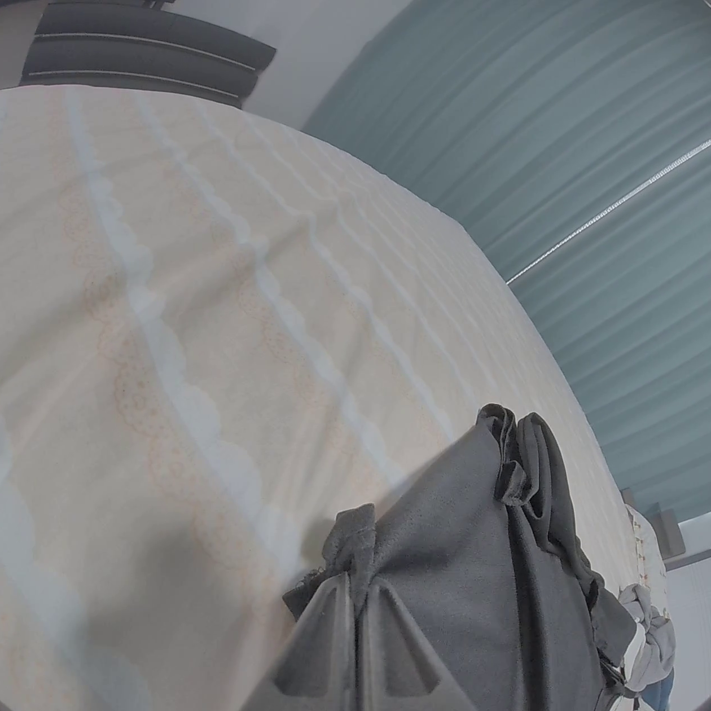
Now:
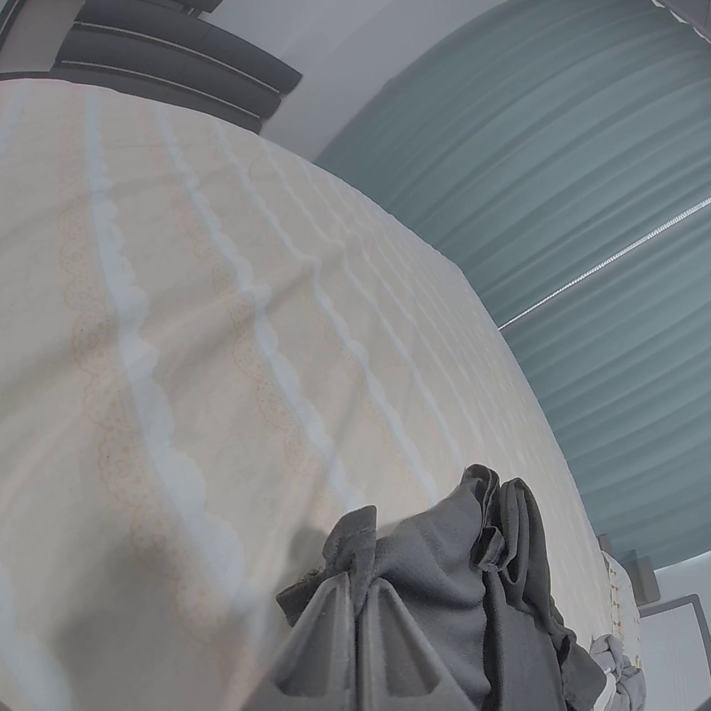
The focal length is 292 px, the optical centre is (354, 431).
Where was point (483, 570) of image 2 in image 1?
[506, 504]
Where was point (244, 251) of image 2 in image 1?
[239, 210]
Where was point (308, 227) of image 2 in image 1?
[300, 186]
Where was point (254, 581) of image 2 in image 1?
[272, 506]
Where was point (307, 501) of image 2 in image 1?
[321, 431]
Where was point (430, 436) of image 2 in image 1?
[440, 376]
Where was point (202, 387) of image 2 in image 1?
[211, 328]
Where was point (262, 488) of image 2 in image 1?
[276, 417]
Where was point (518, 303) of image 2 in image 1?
[523, 256]
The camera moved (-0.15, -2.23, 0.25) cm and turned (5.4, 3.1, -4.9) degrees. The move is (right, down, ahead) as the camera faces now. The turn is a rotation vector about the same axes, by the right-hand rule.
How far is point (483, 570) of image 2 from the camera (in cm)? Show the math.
Same point in image 1: (506, 504)
Lens distortion: too large to triangulate
Estimated depth ≈ 19.8 cm
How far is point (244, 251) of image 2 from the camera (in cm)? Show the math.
Same point in image 1: (239, 210)
Lens distortion: too large to triangulate
Estimated depth ≈ 17.6 cm
